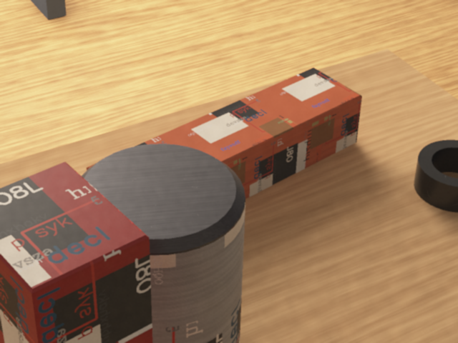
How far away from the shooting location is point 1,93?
7.097 feet

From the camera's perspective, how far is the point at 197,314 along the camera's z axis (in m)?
0.423

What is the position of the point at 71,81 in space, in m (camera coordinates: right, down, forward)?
(-0.349, -0.199, 2.209)

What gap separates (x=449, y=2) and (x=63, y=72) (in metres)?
1.011

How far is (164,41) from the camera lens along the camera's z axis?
236.1cm

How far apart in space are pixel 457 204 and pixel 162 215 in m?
0.240

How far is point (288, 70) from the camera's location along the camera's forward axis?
2269 mm

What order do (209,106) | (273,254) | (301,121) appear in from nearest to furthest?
(273,254)
(301,121)
(209,106)

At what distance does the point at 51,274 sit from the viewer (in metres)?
0.268

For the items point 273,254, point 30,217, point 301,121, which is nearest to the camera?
point 30,217

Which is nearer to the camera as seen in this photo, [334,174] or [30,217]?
[30,217]

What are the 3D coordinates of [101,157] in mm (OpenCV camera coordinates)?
(-80, -9, 627)

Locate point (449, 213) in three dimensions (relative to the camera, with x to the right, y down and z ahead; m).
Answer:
(0.130, 0.025, 0.590)

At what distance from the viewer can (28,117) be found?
209.2 centimetres

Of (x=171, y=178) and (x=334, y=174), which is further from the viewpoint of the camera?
(x=334, y=174)

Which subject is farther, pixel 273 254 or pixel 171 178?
pixel 273 254

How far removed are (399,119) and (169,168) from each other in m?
0.274

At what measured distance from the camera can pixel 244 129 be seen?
0.590 meters

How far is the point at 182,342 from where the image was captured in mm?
429

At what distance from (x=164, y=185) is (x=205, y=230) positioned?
0.034 metres

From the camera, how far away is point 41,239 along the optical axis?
0.915 ft

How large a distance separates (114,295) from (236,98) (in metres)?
0.411

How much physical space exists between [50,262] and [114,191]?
5.93 inches
